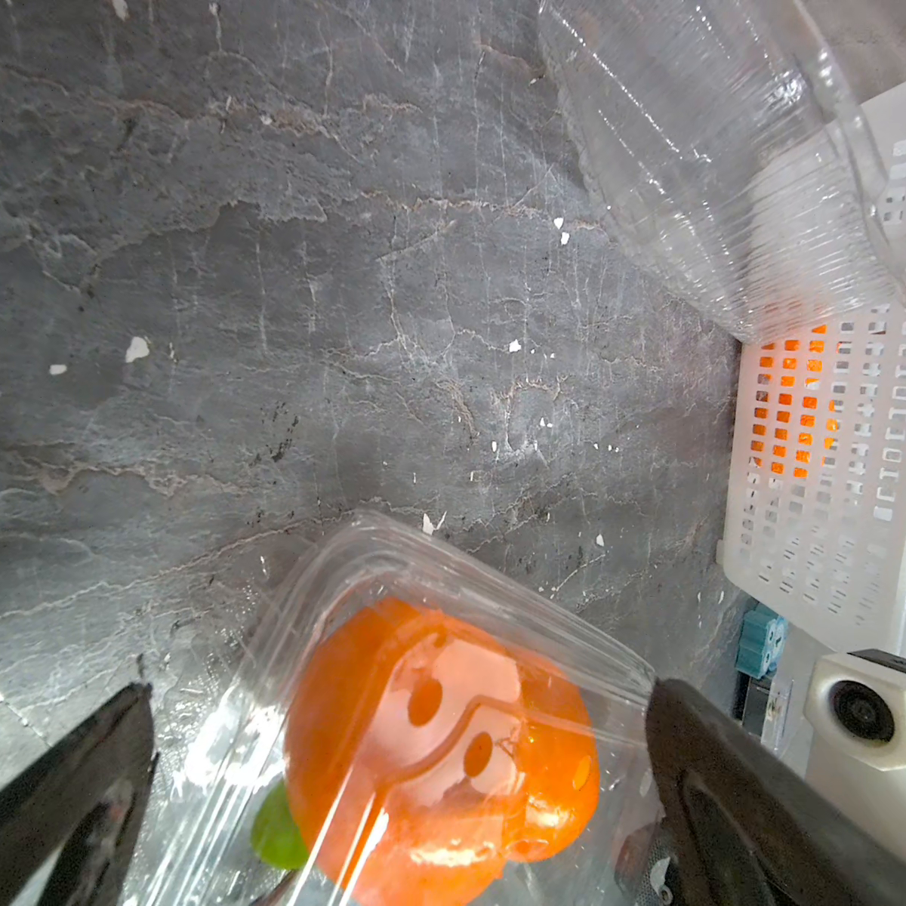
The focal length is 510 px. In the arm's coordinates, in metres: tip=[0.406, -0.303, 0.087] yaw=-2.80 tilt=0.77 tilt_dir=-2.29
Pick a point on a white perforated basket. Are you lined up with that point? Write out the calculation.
White perforated basket: at (857, 413)
Where the gripper would land if lowered straight down: (253, 597)
Gap right in the picture ~ 0.317 m
Gap up in the picture ~ 0.035 m
Picture right, in the arm's axes = (cos(yaw), sin(yaw)) = (cos(-2.80), sin(-2.80)) = (-0.942, -0.335)
Picture up, in the arm's axes = (-sin(yaw), cos(yaw)) = (0.335, -0.942)
Move = gap right * picture right + gap up * picture up = 0.317 * (-0.942, -0.335) + 0.035 * (0.335, -0.942) = (-0.287, -0.139) m
Target = tip + move = (0.406, -0.303) + (-0.287, -0.139) = (0.119, -0.442) m
Length of the move = sqrt((-0.287)**2 + (-0.139)**2) = 0.319 m
Lined up (within 0.02 m)? 0.319 >= 0.02, so no
